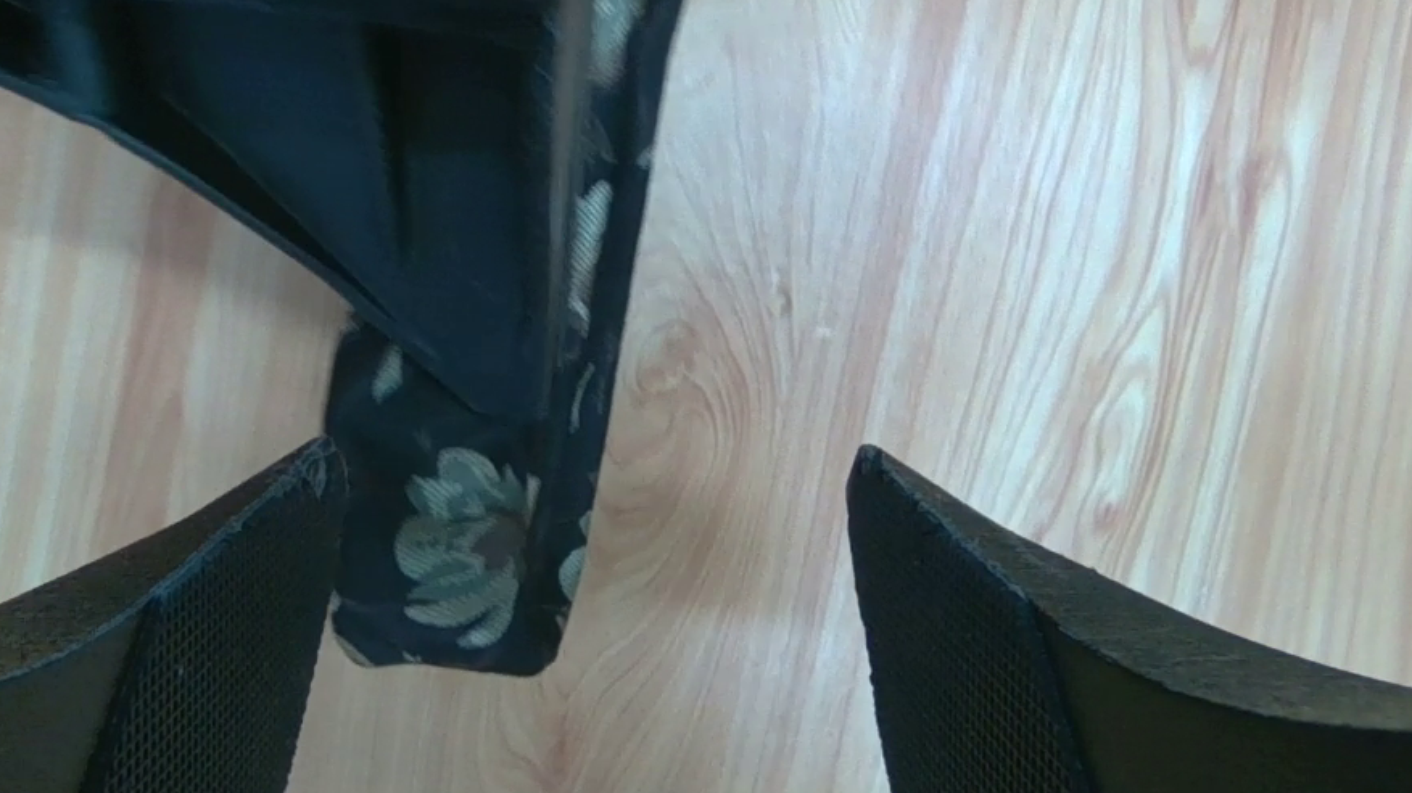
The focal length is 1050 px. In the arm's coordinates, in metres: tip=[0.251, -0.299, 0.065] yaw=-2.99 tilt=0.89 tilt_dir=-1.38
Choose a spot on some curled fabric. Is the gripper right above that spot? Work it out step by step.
Curled fabric: pixel (474, 484)
Where the gripper would land: (612, 445)
Gap right in the picture ≈ -0.022 m
Gap up in the picture ≈ -0.004 m
Picture right, in the arm's axes = (cos(yaw), sin(yaw)) = (cos(-2.99), sin(-2.99)) = (-0.989, -0.151)
Picture up, in the arm's axes = (-sin(yaw), cos(yaw)) = (0.151, -0.989)
Move = gap right · picture right + gap up · picture up = -0.022 · (-0.989, -0.151) + (-0.004) · (0.151, -0.989) = (0.021, 0.007) m
New position = tip + move = (0.251, -0.299) + (0.021, 0.007) = (0.272, -0.292) m
Length of the move = √(0.021² + 0.007²) = 0.022 m
Lined up (within 0.02 m)? 0.022 ≥ 0.02, so no
